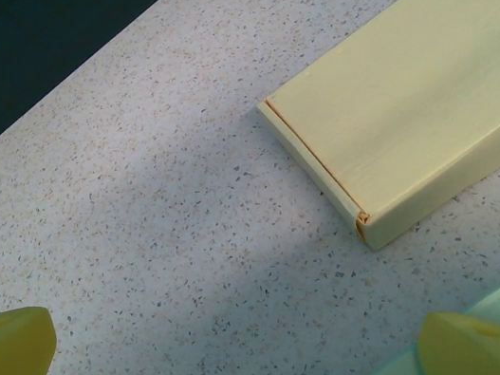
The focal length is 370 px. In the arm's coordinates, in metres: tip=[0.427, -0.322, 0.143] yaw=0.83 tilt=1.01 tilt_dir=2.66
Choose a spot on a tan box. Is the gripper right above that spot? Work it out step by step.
Tan box: at (416, 107)
Where the gripper would land: (324, 361)
Gap right in the picture ≈ 0.068 m
Gap up in the picture ≈ 0.117 m
Picture right, in the arm's axes = (cos(yaw), sin(yaw)) = (cos(0.83), sin(0.83)) = (0.675, 0.738)
Picture up, in the arm's axes = (-sin(yaw), cos(yaw)) = (-0.738, 0.675)
Move = gap right × picture right + gap up × picture up = 0.068 × (0.675, 0.738) + 0.117 × (-0.738, 0.675) = (-0.040, 0.129) m
Goal = tip + move = (0.427, -0.322) + (-0.040, 0.129) = (0.387, -0.193) m
Distance to move = √((-0.040)² + 0.129²) = 0.135 m
Lined up (within 0.02 m)? 0.135 ≥ 0.02, so no
